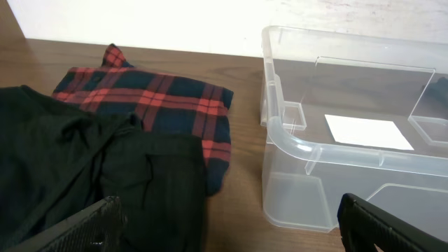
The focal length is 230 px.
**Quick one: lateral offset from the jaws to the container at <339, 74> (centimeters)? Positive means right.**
19.0

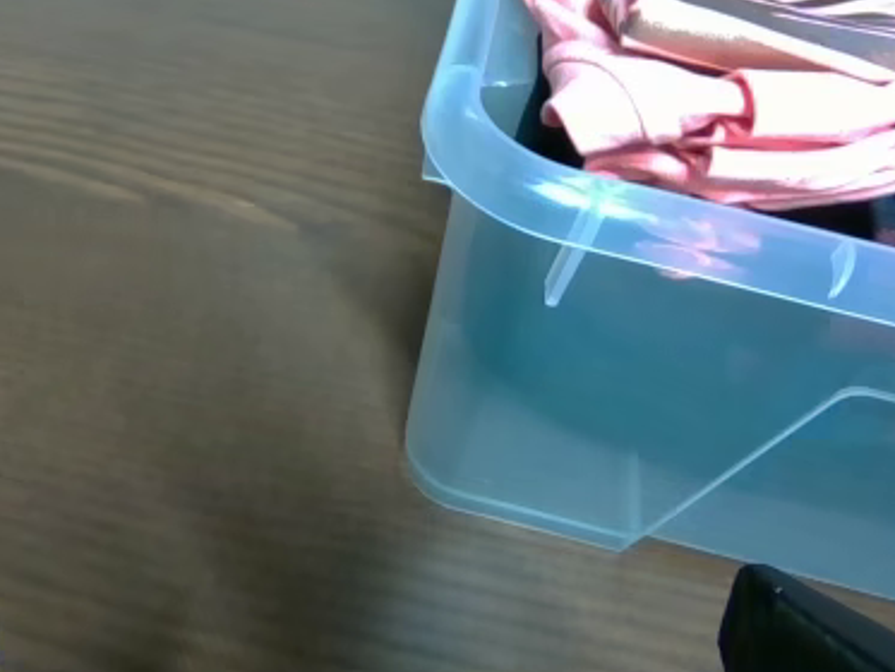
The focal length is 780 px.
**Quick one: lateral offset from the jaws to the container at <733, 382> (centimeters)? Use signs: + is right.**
8.7

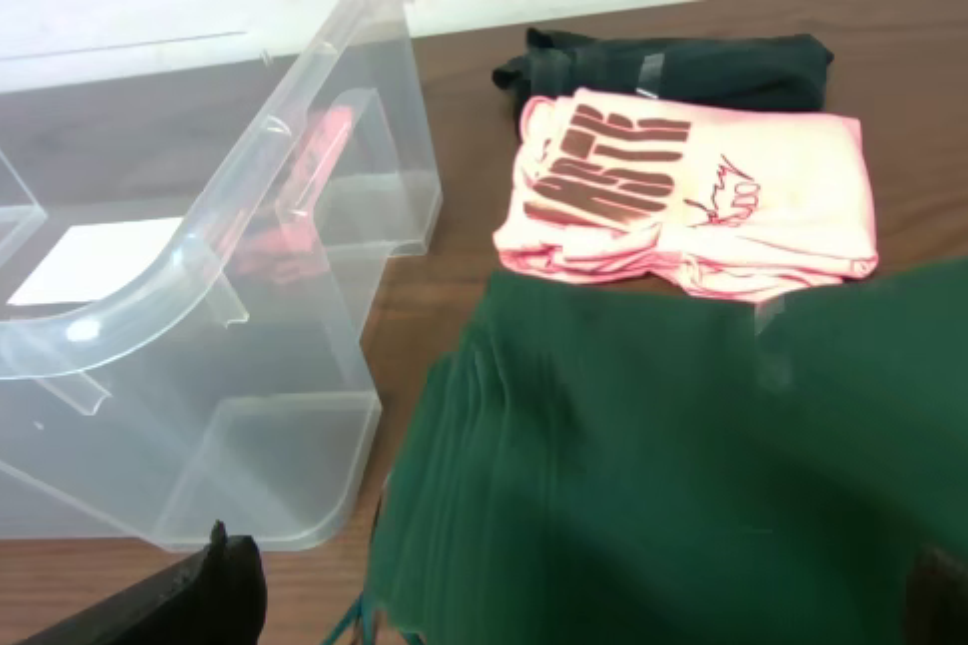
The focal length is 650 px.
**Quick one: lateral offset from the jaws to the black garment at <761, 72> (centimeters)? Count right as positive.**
10.4

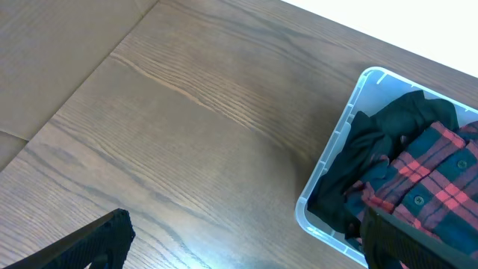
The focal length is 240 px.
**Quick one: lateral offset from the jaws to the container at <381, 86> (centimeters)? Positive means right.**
22.9

